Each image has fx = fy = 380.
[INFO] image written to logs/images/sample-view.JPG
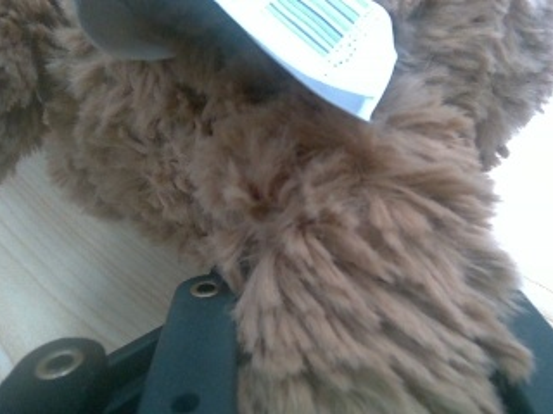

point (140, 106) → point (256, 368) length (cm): 6
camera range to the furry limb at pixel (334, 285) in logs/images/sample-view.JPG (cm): 6
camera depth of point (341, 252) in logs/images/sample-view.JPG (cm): 7
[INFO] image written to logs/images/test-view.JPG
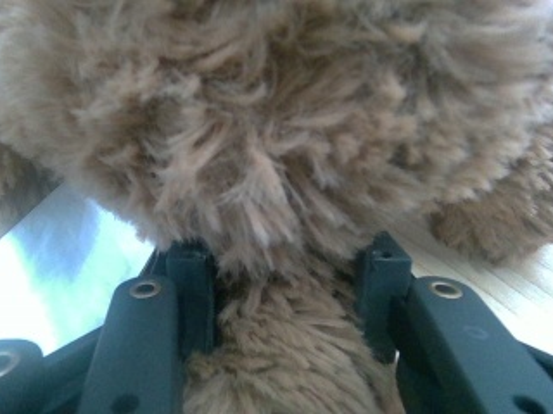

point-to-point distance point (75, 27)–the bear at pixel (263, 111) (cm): 4
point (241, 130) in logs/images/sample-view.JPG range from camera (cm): 8
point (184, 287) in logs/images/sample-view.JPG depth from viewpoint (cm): 8
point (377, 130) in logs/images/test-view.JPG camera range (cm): 7
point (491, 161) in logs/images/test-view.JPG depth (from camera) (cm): 7
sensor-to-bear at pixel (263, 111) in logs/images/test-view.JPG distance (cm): 7
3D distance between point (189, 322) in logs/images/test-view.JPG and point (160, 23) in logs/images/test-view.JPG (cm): 6
